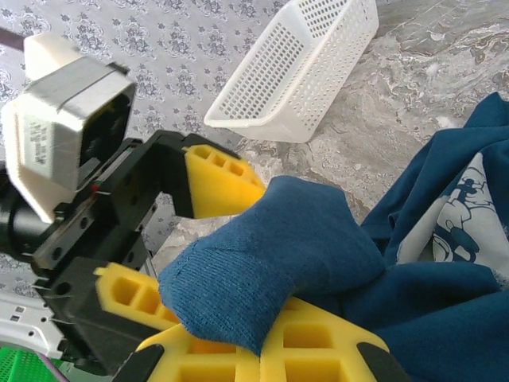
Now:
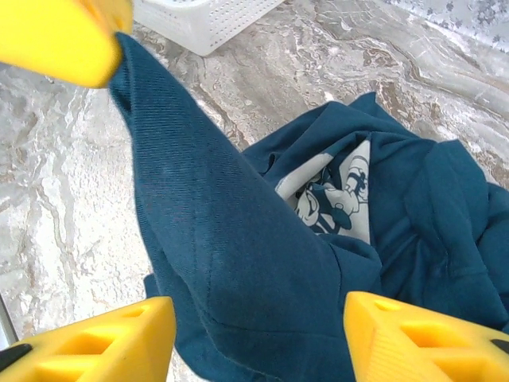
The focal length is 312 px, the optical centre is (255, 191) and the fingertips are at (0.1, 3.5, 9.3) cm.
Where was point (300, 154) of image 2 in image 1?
[417, 207]
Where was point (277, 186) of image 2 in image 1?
[398, 251]
